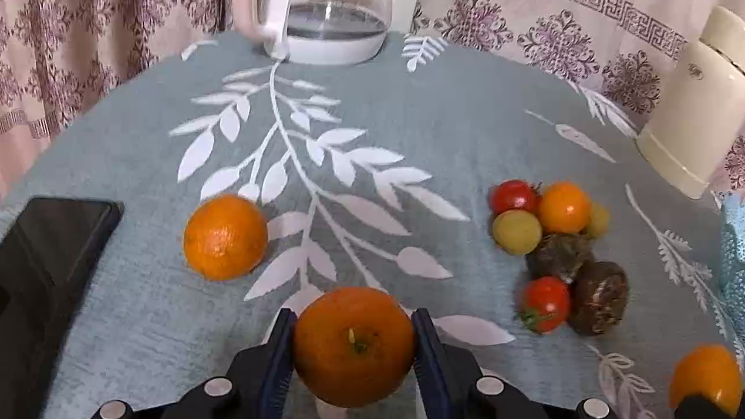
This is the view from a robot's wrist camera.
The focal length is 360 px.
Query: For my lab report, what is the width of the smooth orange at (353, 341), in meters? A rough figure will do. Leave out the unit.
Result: 0.04
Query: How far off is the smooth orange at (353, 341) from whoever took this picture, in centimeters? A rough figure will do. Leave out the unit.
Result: 10
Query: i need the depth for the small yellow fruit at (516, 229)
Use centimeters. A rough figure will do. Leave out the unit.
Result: 19
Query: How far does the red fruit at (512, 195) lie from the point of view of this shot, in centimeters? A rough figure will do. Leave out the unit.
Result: 20
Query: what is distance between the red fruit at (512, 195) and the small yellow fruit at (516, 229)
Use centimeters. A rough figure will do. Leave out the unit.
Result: 3
